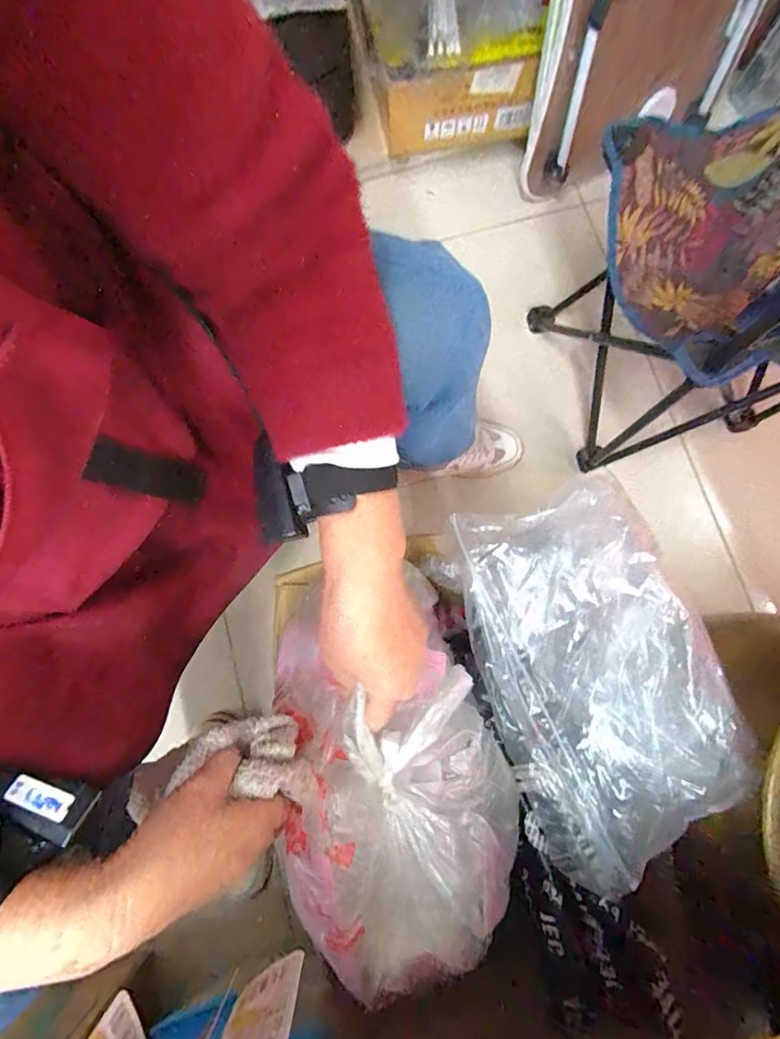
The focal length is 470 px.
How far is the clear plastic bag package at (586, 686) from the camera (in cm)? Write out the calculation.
Edge pixels: (473, 514), (613, 900)
Real span ≈ 36.2 cm
Apparent span = √((613 - 473)² + (900 - 514)²) = 411 px
Distance from the camera = focal length × real span / apparent span = 470 × 36.2 / 411 = 41.4 cm
